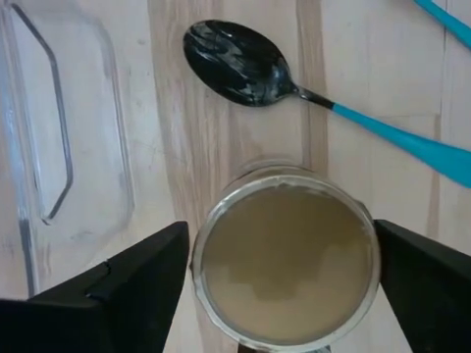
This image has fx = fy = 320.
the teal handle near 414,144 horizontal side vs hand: right
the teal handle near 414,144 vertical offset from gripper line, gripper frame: up: 8 millimetres
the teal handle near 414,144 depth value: 200 millimetres
